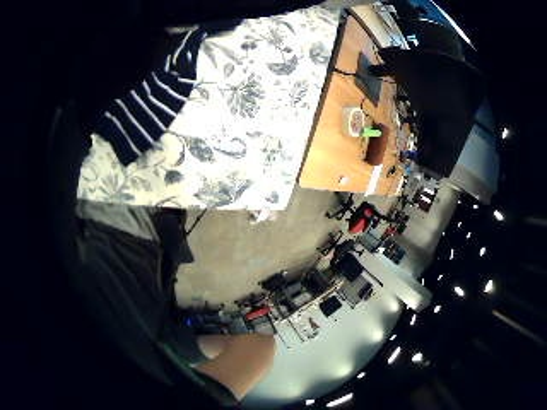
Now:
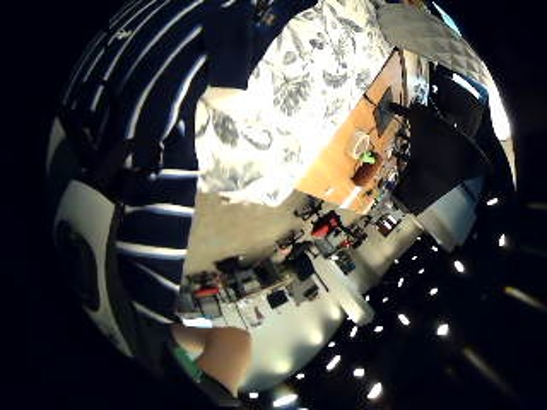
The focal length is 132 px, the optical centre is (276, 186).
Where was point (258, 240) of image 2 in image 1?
[298, 251]
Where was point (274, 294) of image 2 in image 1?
[326, 302]
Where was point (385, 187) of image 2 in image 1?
[408, 159]
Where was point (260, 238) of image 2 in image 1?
[299, 249]
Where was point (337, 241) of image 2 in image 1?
[380, 232]
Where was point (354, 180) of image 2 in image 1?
[368, 160]
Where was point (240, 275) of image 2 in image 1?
[288, 291]
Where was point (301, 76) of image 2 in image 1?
[246, 78]
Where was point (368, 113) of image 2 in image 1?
[349, 86]
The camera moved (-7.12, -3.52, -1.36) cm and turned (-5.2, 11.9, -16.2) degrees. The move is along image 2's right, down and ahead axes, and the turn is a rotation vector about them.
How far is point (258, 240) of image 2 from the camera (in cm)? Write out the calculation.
Same point in image 1: (298, 251)
Lens distortion: small
With the camera's turn undone = (298, 251) rotated by (5.2, -11.9, 16.2) degrees = (254, 236)
Parallax in x = 254 - 258 = -4 px, too small to triangulate
Depth by eye ~ 281.0 cm
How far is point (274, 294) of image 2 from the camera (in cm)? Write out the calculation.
Same point in image 1: (326, 302)
Lens distortion: too large to triangulate
Depth by eye ~ 304.1 cm
